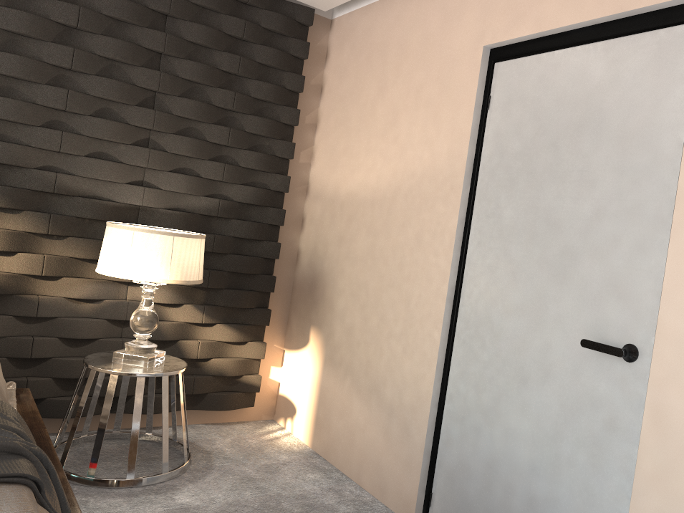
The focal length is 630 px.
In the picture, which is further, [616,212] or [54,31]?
[54,31]

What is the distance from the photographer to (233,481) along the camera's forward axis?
3.00 metres

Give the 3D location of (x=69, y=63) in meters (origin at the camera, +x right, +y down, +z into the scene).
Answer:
(-1.28, -0.92, 3.14)

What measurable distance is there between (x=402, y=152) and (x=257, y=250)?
1132 millimetres

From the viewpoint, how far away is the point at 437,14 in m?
2.95

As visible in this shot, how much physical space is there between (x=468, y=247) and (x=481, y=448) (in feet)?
2.71

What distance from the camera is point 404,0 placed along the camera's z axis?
3215 mm

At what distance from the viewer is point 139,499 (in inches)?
108

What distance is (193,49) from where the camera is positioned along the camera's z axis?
3450mm

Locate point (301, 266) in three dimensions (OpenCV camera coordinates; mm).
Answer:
(-239, 63, 3888)

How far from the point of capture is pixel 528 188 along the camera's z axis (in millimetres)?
2400

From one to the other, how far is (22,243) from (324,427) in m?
1.73

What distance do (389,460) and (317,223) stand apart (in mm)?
1464

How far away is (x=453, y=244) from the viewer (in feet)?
8.79

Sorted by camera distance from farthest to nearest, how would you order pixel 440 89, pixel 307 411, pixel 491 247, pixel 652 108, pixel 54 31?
pixel 307 411
pixel 54 31
pixel 440 89
pixel 491 247
pixel 652 108

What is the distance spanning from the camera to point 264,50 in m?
3.62

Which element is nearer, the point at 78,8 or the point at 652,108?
the point at 652,108

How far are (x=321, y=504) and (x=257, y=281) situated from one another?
1383 mm

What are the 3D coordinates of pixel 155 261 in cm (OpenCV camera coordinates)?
(-80, 2, 285)

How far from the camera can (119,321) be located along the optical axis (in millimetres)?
3429

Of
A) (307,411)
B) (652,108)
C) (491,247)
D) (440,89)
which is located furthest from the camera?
(307,411)

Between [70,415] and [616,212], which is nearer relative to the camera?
[616,212]

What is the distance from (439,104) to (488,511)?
1.76 metres
